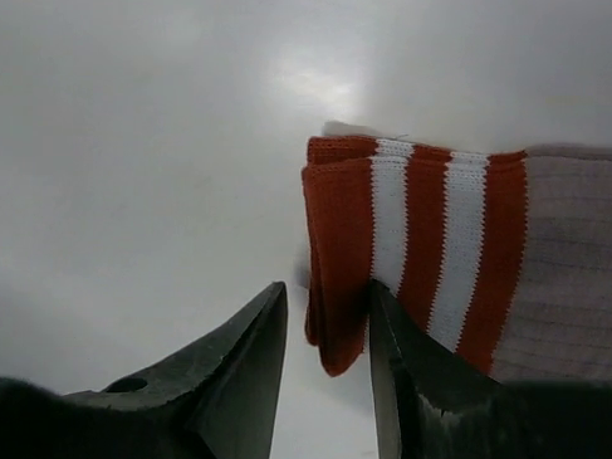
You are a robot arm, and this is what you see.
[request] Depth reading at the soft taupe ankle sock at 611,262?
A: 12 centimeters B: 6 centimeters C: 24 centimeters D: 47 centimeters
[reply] A
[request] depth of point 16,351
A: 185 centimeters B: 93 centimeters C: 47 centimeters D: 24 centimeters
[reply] D
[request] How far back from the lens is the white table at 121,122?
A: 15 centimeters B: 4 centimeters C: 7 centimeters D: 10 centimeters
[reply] A
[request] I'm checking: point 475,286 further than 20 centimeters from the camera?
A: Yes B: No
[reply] B
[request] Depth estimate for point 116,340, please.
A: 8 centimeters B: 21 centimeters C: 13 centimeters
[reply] B
